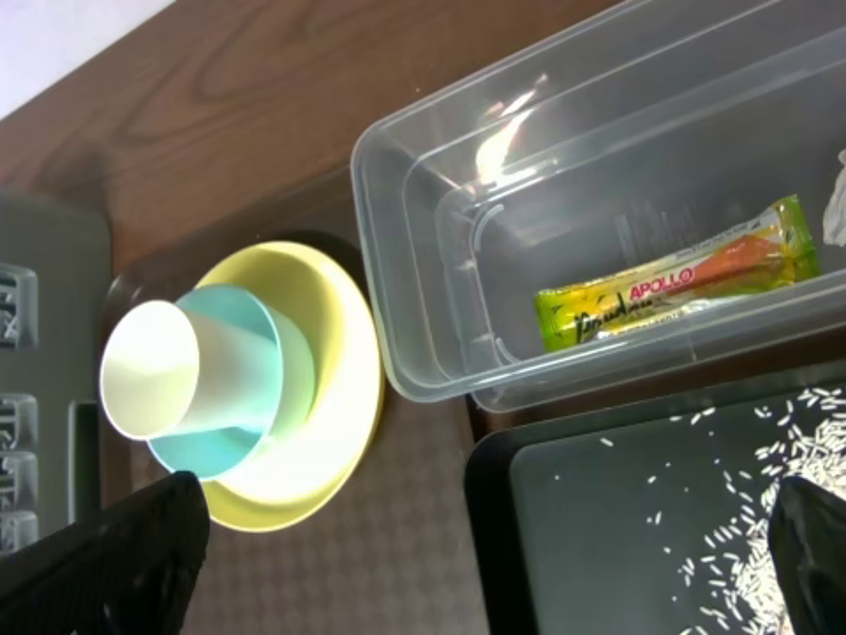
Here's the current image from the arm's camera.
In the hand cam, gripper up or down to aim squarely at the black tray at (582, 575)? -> I'd say down.
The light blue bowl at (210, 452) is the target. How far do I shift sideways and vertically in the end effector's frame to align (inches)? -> The gripper should go 6.7 inches to the left and 6.1 inches down.
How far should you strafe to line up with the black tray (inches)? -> Maybe 2.0 inches to the right.
